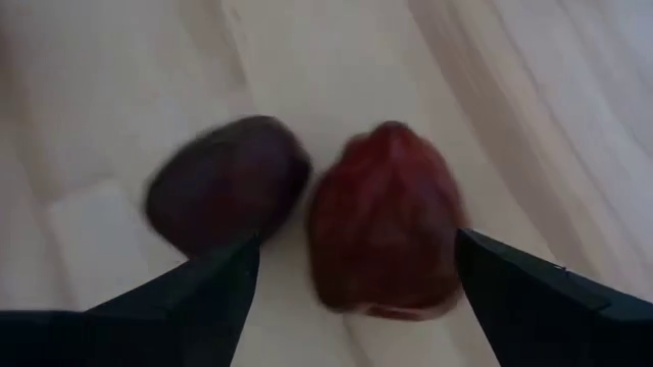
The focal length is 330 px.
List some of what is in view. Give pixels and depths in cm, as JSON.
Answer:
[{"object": "darker maroon fruit", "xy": [227, 184], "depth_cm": 13.0}, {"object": "red-maroon fruit", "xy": [383, 220], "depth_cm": 12.1}]

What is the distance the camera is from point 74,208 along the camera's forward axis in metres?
0.188

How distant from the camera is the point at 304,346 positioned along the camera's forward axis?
180 mm

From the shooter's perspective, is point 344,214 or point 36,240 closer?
point 344,214

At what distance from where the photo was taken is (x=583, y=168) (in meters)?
0.196

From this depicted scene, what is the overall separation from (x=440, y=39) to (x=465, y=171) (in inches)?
3.33

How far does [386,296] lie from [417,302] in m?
0.012

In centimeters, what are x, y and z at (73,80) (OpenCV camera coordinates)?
(-15.4, -6.5, 19.9)

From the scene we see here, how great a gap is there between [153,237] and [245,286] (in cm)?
12.2

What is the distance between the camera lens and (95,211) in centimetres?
18.8

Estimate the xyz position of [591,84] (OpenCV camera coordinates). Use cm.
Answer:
(16.3, -6.4, 20.3)

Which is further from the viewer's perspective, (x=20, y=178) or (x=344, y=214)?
(x=20, y=178)

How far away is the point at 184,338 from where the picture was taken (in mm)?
62

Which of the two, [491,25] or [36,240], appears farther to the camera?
[491,25]

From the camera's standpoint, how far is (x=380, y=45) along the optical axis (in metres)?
0.204

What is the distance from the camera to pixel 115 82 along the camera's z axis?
0.652 ft

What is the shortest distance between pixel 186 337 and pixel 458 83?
0.650ft

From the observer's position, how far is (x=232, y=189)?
130mm
